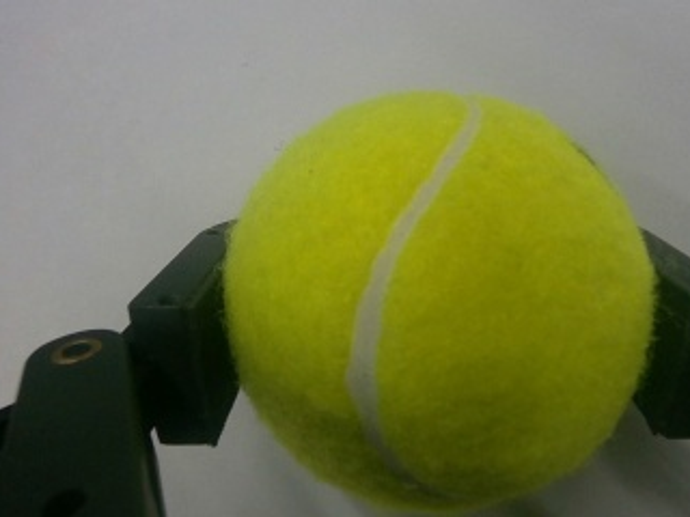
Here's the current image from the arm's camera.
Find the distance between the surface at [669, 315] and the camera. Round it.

7 centimeters, roughly.

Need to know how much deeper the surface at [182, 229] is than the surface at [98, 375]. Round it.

7 centimeters.

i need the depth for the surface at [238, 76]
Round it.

Looks like 15 centimeters.

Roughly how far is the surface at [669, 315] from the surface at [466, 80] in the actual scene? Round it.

About 9 centimeters.

